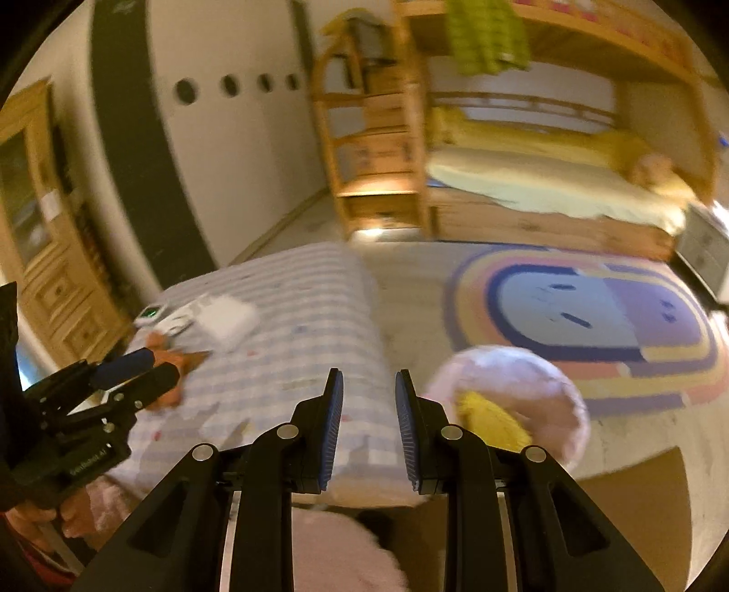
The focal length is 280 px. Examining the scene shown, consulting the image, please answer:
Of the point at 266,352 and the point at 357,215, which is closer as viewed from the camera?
the point at 266,352

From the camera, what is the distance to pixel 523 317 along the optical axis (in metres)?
0.858

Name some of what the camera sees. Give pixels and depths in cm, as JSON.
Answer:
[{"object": "orange wrapper", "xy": [182, 364], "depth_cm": 31.5}, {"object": "bin", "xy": [510, 401], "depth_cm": 47.0}]

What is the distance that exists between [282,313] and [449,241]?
1.137m

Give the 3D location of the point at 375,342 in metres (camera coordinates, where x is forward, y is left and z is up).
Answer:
(0.384, -0.011, -0.043)

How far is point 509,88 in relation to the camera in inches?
64.14

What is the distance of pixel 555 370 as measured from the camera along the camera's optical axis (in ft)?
1.275

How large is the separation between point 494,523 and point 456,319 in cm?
91.5

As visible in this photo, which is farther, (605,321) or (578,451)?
(605,321)

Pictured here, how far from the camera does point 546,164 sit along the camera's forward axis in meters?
1.233

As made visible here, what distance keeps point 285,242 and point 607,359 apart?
176.4cm

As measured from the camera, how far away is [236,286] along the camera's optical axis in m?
0.484

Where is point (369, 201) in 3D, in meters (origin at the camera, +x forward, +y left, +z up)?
(1.473, -0.009, 0.602)

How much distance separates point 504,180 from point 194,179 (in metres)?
1.493

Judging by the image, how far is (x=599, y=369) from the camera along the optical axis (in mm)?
625

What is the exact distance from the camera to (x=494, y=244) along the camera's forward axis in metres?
1.253

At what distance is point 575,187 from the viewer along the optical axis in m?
0.941

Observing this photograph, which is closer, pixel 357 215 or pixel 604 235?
pixel 604 235
